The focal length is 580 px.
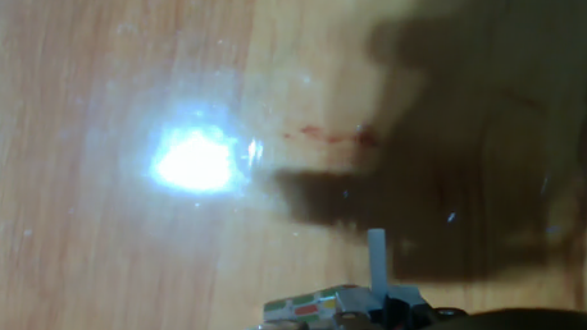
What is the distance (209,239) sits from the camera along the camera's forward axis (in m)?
0.377

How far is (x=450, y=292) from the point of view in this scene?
386 millimetres

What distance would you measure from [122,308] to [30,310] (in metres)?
0.060

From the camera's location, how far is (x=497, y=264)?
1.262 feet

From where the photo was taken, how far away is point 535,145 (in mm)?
377

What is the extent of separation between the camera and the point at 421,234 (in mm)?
381

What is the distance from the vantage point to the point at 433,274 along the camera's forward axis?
0.384 metres

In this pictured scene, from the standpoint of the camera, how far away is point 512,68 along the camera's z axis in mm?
371

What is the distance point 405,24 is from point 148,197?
0.645 feet

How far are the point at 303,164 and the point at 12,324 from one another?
0.718 ft

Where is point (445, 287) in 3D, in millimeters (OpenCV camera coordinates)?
(100, 81, 385)

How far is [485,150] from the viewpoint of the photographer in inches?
14.81

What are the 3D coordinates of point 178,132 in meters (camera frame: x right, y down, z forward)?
(-0.073, -0.021, 0.369)

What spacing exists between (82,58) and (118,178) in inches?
3.09

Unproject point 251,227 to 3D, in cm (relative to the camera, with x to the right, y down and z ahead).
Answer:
(-2.7, 4.1, 37.7)

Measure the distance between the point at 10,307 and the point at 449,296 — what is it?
0.948 ft

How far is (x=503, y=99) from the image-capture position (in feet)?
1.224

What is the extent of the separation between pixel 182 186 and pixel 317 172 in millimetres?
87
